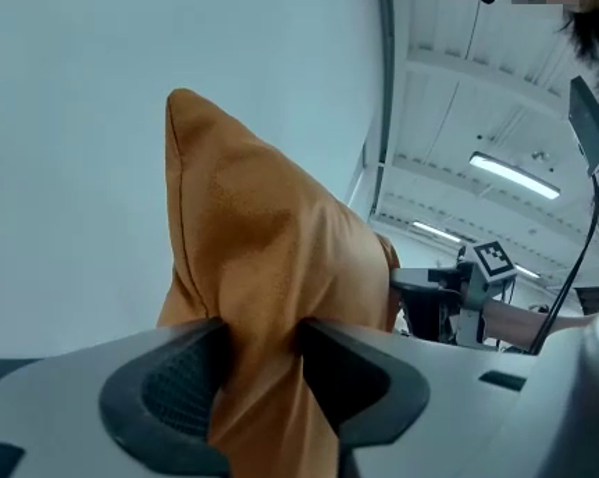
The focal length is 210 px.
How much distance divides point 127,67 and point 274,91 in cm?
36.4

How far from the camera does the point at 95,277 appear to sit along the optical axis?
0.760 feet

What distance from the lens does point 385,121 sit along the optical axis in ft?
7.630

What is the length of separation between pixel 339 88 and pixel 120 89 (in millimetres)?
925

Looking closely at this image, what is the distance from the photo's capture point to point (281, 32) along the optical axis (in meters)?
0.376

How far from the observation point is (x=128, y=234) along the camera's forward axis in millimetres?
266

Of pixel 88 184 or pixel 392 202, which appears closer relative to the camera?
pixel 88 184

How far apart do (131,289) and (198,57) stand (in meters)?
0.427

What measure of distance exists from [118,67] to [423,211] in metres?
5.244

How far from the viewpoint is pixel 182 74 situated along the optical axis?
0.773 ft

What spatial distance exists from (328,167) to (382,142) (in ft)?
7.248

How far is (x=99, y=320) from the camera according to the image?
10.00 inches

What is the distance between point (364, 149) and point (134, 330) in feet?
10.117

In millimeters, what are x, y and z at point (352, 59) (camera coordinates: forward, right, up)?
(858, 311, 905)

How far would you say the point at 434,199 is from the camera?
12.490 feet

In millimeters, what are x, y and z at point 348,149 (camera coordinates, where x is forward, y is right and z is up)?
(1271, 324, 563)

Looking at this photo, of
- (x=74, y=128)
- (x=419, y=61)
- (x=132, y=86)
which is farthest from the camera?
(x=419, y=61)

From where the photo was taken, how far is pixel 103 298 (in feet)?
0.832

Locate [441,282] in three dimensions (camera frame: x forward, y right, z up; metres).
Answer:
(0.275, 0.198, -0.063)

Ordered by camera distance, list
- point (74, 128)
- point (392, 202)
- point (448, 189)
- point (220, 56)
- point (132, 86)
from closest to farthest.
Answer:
point (74, 128)
point (132, 86)
point (220, 56)
point (448, 189)
point (392, 202)

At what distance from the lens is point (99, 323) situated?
0.837ft

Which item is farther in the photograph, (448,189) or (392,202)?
(392,202)

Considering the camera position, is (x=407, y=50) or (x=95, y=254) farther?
(x=407, y=50)
